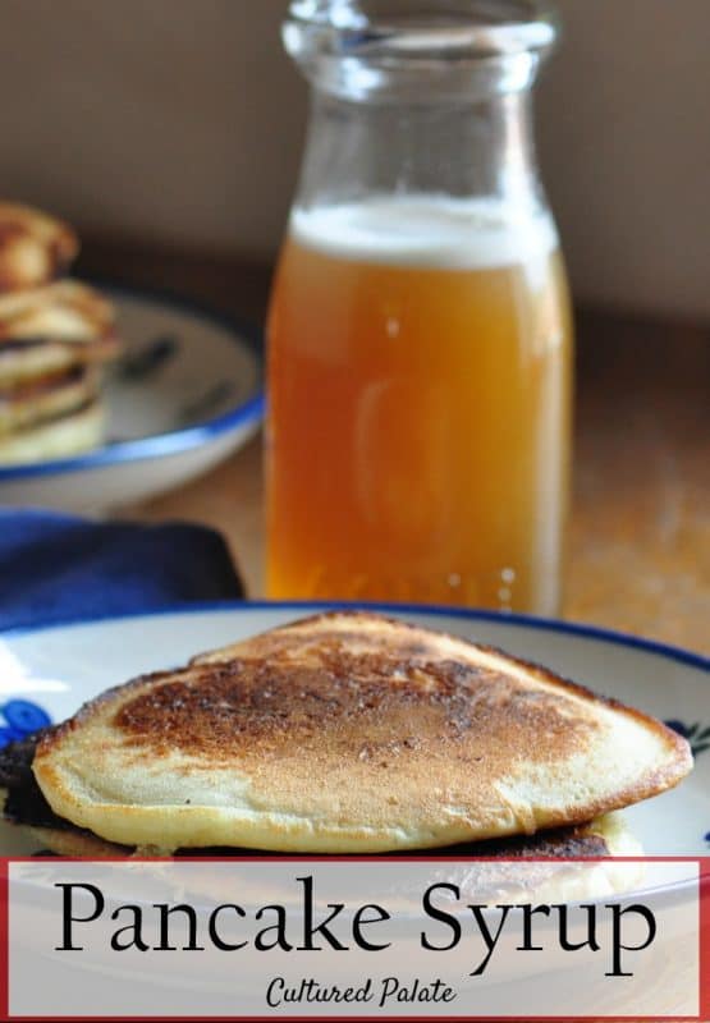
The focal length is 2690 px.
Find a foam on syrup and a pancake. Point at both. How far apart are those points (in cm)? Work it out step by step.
Foam on syrup: pixel (429, 233), depth ~ 57.3 cm
Pancake: pixel (349, 746), depth ~ 43.5 cm
Gap in the image plane ~ 9.8 cm
Depth gap = 57.3 - 43.5 = 13.8 cm
Distance = sqrt(gap in the image plane**2 + depth gap**2) = sqrt(9.8**2 + 13.8**2) = 16.9 cm
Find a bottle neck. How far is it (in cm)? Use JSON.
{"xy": [420, 150], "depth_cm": 56.9}
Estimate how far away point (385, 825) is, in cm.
41.5
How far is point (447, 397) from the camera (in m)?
0.576
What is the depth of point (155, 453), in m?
0.705
